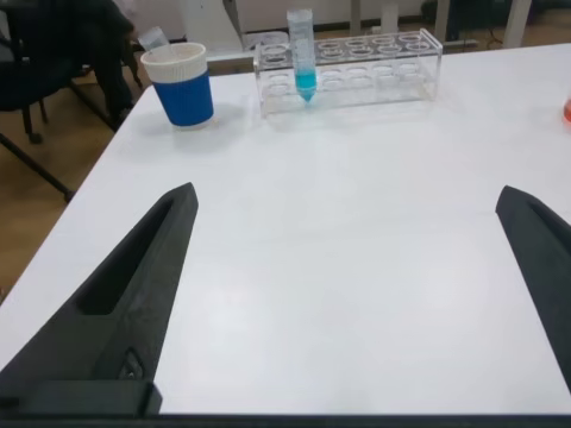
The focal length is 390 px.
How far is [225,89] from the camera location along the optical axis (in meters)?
0.603

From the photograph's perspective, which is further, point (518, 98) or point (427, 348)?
point (518, 98)

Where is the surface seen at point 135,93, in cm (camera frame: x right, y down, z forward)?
(-96.7, -78.2, 255.9)

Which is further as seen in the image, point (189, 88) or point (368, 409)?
point (189, 88)

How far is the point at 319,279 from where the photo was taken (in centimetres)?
29.8

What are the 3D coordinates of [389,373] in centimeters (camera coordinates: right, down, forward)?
(6.5, 10.0, 23.6)

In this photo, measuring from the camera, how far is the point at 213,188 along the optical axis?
1.340 ft

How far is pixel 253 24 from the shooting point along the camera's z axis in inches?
128.19

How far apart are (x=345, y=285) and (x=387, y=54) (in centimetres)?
36.3

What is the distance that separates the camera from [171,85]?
466 millimetres

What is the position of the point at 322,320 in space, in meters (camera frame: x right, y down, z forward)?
(0.027, 0.075, 0.271)

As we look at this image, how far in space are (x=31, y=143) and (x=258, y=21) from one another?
1992 mm

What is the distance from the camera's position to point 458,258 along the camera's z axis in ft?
0.973

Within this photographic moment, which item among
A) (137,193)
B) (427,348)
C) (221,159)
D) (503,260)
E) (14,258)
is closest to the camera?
(427,348)

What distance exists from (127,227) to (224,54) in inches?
75.65

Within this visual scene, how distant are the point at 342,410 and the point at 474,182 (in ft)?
0.836

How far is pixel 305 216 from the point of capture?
1.173 feet

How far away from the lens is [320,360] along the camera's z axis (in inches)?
9.78

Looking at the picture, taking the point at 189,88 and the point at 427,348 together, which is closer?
the point at 427,348

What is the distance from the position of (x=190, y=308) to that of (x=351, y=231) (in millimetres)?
146

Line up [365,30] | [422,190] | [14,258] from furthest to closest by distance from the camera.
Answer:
[365,30] > [14,258] > [422,190]

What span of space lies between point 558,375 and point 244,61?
2.074 m

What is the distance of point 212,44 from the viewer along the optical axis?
2.043m
